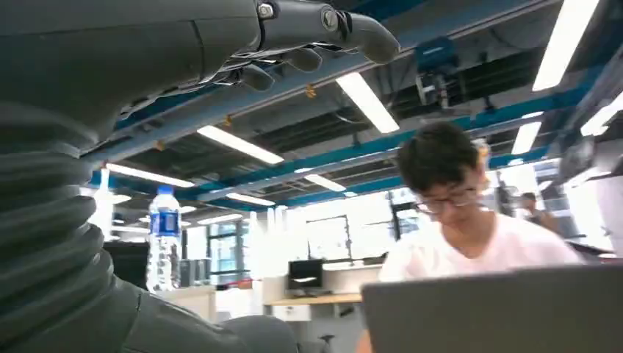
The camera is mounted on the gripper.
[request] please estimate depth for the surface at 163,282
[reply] roughly 650mm
